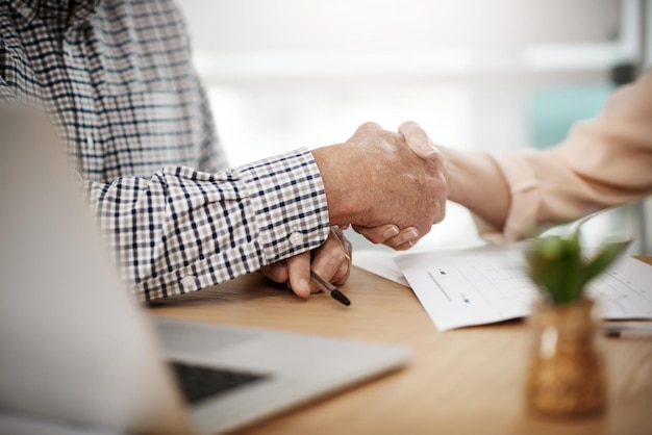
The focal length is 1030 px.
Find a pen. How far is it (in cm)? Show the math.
Position in the image: (330, 288)
Edge pixels: (310, 273), (350, 304)
Size in pixels = sqrt((350 - 310)^2 + (304 - 273)^2) = 51 px
Physical size: about 4.5 cm
Depth = focal length * physical size / size in pixels = 1030 * 4.5 / 51 = 90.9 cm
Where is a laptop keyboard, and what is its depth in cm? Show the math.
Position in the image: (209, 381)
Edge pixels: (177, 381), (267, 377)
Size in pixels = sqrt((267 - 177)^2 + (381 - 377)^2) = 90 px
Physical size: about 6.1 cm
Depth = focal length * physical size / size in pixels = 1030 * 6.1 / 90 = 69.8 cm
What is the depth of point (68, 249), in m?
0.629
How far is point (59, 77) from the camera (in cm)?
118.6
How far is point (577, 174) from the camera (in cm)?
130.8
